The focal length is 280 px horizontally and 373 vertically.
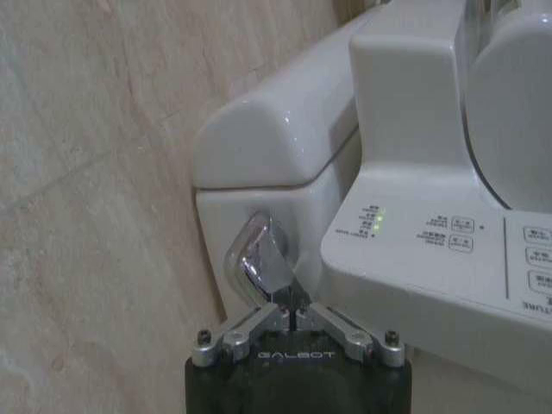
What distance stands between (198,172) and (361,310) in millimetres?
190

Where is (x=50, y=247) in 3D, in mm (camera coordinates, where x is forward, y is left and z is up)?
(192, 155, -19)

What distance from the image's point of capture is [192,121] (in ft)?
0.943

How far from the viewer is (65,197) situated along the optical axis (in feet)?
0.659

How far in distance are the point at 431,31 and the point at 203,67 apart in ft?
0.721

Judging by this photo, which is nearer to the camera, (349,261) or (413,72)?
(349,261)

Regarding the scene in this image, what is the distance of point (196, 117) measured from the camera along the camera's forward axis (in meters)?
0.291

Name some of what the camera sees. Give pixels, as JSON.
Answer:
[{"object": "chrome flush lever", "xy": [259, 266]}]

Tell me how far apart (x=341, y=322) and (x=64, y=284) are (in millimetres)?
189

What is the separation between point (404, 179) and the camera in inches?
8.91

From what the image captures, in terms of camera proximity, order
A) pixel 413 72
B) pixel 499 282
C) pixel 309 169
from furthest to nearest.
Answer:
pixel 309 169
pixel 413 72
pixel 499 282

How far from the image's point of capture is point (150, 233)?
9.63 inches

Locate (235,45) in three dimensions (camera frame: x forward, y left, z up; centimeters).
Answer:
(34.6, 5.0, 15.5)

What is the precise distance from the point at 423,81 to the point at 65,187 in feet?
0.872

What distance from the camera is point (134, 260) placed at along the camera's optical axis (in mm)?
232

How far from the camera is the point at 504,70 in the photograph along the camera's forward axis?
0.176m

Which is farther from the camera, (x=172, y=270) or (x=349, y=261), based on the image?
(x=172, y=270)

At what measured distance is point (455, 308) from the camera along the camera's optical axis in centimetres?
14.1
